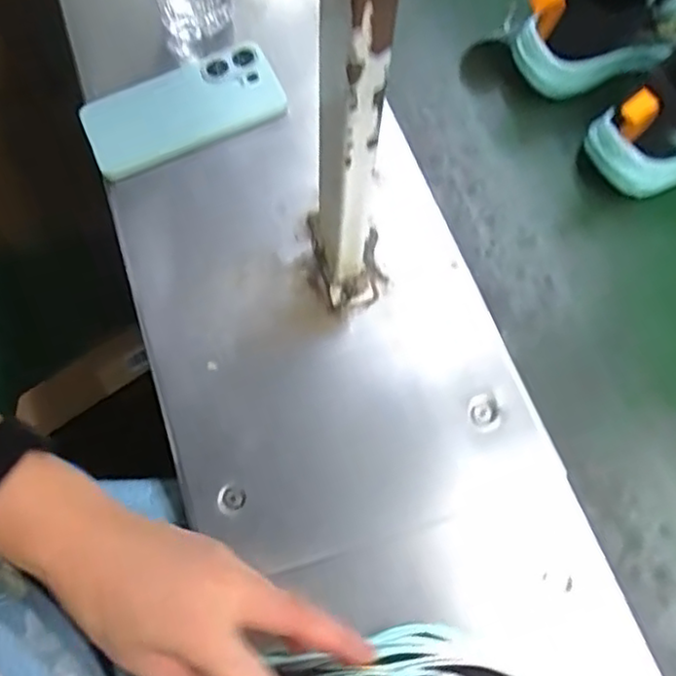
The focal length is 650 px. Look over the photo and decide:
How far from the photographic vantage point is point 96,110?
51.2 centimetres

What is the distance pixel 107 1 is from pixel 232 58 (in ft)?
1.183

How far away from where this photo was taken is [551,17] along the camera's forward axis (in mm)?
505

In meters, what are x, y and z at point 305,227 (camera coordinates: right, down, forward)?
(-0.028, -0.083, 0.493)

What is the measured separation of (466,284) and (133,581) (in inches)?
11.80

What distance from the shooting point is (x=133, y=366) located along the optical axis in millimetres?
894

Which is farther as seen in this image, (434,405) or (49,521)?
(434,405)

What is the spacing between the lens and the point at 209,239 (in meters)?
0.488

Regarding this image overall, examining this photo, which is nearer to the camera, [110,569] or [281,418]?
[110,569]

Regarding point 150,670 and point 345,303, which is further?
point 345,303

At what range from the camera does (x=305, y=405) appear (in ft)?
1.469

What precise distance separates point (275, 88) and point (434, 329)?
241 mm

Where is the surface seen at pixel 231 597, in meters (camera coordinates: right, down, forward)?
(-0.052, 0.124, 0.306)

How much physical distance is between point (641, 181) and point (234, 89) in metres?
0.322

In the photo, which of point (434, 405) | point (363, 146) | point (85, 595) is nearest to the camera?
point (85, 595)

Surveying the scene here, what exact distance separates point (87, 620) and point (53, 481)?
0.067 meters

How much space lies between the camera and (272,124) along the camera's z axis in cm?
52.5

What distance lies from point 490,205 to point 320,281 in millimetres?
151

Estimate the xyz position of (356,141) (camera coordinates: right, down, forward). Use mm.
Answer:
(7, -98, 329)

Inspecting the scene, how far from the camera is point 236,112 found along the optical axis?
1.727ft

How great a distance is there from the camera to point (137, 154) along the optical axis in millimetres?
509

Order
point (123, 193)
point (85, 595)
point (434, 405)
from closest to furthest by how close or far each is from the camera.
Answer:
point (85, 595)
point (434, 405)
point (123, 193)

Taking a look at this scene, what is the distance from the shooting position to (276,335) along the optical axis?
0.467 meters
